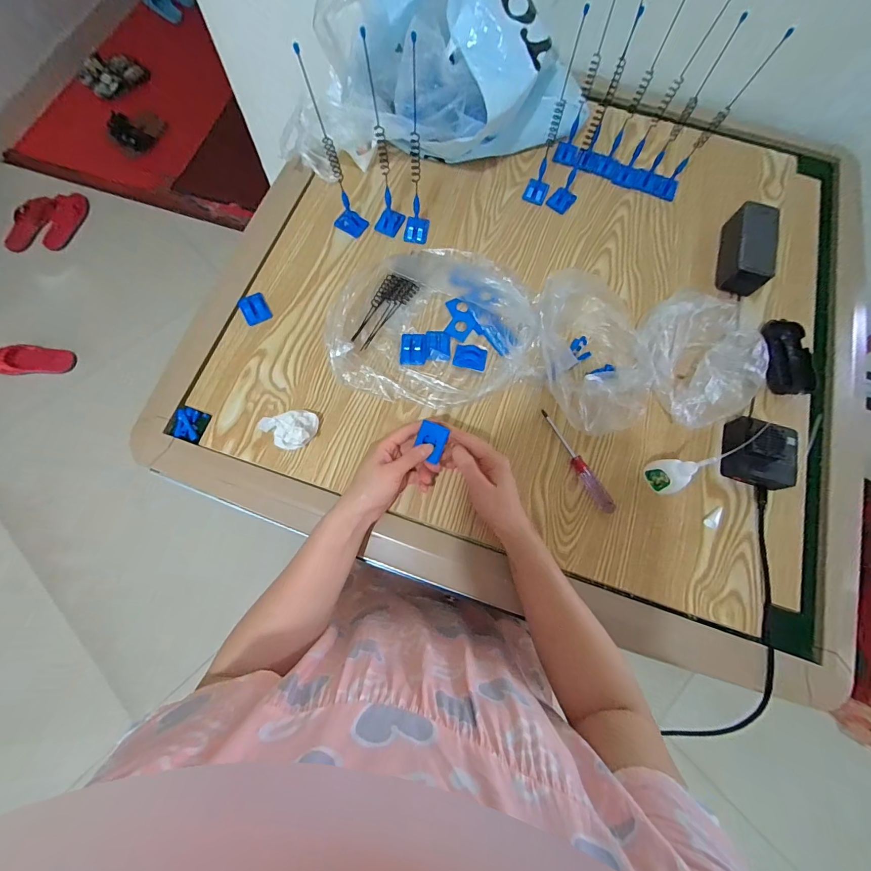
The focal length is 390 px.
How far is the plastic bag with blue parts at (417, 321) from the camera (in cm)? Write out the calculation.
Opposite edges: (324, 331), (537, 331)
Physical size across the line of sight ≈ 28.8 cm
Size in the image = 537 - 324 = 213 px
Distance from the camera = focal length × physical size / size in the image = 390 × 28.8 / 213 = 52.7 cm
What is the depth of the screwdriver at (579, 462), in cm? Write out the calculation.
Opposite edges: (541, 414), (613, 512)
Physical size across the line of sight ≈ 15.6 cm
Size in the image = √((613 - 541)² + (512 - 414)²) = 122 px
Distance from the camera = focal length × physical size / size in the image = 390 × 15.6 / 122 = 49.9 cm
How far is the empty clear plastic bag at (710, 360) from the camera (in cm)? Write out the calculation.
Opposite edges: (697, 292), (697, 429)
Physical size across the line of sight ≈ 18.4 cm
Size in the image = 429 - 292 = 137 px
Distance from the camera = focal length × physical size / size in the image = 390 × 18.4 / 137 = 52.4 cm
